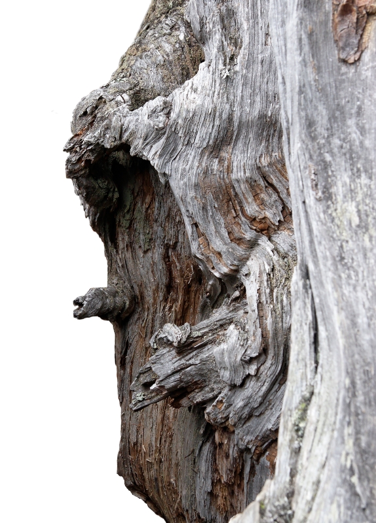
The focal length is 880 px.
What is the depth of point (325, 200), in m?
1.001
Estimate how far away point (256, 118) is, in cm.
129.6
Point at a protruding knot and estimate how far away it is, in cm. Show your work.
Pixel: (104, 303)
Edge pixels: (74, 304), (133, 301)
Size in pixels = √((133 − 74)² + (304 − 301)²) = 59 px
True size ≈ 10.0 cm
Depth = focal length × true size ÷ size in pixels = 880 × 10.0 ÷ 59 = 149.2 cm
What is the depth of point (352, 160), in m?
0.993
